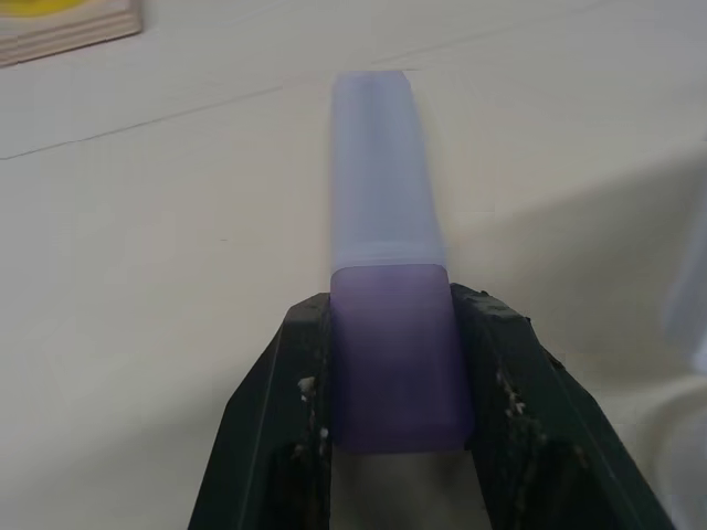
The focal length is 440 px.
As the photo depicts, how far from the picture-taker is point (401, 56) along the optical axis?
18.3 cm

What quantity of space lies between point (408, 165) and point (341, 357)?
0.055 metres

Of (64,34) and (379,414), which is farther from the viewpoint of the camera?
(64,34)

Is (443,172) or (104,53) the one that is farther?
(104,53)

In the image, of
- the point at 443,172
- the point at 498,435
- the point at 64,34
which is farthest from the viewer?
the point at 64,34

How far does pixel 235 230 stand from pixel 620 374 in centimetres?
11.0

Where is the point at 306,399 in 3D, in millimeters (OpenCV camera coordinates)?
(-7, 19, 62)

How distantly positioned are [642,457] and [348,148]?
97 millimetres

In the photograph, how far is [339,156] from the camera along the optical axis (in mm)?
119

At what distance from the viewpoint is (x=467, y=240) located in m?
0.127

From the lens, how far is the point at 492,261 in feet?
0.401

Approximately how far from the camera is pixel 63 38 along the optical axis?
0.209m

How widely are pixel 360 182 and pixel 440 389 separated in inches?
2.17

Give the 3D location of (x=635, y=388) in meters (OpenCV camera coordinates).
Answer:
(0.061, 0.027, 0.095)

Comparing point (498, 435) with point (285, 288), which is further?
point (285, 288)

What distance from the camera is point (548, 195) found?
131 millimetres

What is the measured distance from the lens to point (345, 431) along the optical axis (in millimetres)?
78

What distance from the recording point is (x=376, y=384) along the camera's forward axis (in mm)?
81

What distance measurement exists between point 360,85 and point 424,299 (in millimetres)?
78

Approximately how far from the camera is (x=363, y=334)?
0.085 metres

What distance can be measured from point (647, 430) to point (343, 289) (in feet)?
0.229

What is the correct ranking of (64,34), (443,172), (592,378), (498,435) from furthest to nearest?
(64,34) → (443,172) → (592,378) → (498,435)

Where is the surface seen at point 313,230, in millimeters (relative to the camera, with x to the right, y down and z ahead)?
(-13, -11, 135)
